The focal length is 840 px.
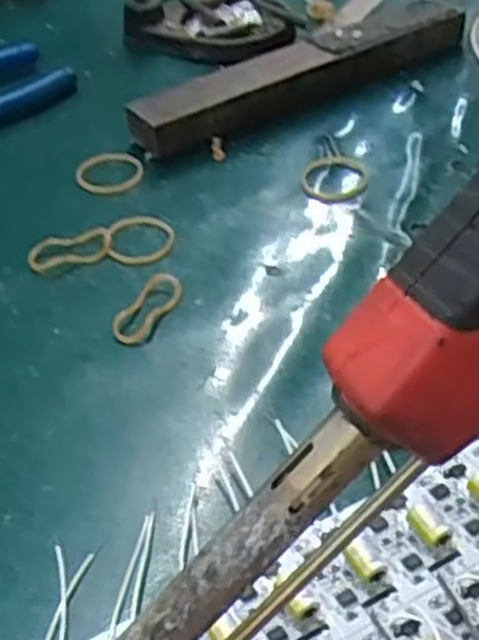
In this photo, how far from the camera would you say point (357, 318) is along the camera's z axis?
0.550 feet

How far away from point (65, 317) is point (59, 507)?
0.092 meters

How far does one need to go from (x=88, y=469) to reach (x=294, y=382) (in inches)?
3.06

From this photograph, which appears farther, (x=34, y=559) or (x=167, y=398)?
(x=167, y=398)

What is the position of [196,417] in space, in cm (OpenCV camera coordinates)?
(-1.5, 3.3, 28.4)

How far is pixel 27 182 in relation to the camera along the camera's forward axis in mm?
411

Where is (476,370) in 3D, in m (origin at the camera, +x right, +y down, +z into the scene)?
(0.042, 0.009, 0.152)

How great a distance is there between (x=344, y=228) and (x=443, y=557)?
165 mm

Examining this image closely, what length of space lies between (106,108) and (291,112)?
10.0 centimetres

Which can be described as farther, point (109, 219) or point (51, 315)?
point (109, 219)

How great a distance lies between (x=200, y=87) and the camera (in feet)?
1.390

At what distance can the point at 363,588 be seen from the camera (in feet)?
0.753

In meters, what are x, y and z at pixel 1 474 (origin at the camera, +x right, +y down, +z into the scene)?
(-0.079, 0.051, 0.270)

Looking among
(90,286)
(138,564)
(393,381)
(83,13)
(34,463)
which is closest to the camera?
(393,381)

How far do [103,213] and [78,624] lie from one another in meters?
0.204

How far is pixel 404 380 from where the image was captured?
5.92 inches

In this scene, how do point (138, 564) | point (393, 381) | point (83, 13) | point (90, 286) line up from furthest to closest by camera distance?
point (83, 13) > point (90, 286) > point (138, 564) > point (393, 381)

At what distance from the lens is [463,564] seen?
235mm

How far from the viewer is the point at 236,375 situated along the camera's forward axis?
0.977 ft

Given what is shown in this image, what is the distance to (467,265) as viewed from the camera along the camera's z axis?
0.151 meters

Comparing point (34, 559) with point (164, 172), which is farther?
point (164, 172)

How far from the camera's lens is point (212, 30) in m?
0.503
